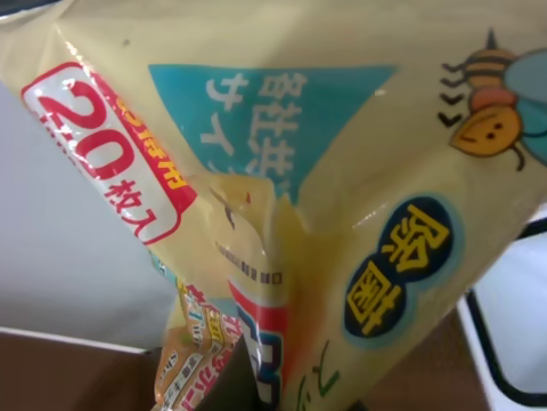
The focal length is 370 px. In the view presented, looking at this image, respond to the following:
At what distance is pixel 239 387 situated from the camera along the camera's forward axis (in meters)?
0.06

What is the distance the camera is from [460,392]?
258 millimetres

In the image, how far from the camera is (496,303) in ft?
0.61

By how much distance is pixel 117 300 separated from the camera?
0.51 m

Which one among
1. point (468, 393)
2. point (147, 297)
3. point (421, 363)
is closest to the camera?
point (468, 393)

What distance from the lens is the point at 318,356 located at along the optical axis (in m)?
0.06

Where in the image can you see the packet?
(295,171)

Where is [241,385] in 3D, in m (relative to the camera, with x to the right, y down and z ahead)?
(-0.005, 0.030, 0.062)

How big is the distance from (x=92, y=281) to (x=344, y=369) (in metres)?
0.48

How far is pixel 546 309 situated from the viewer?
0.559 feet

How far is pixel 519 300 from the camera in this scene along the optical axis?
0.18 m

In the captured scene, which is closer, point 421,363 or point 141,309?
point 421,363

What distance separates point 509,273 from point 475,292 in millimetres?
21

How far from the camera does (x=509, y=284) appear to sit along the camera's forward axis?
0.18 meters

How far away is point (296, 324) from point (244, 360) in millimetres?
14

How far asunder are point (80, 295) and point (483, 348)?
49.8 cm

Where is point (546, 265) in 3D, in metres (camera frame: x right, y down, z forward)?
(0.130, 0.028, 0.171)
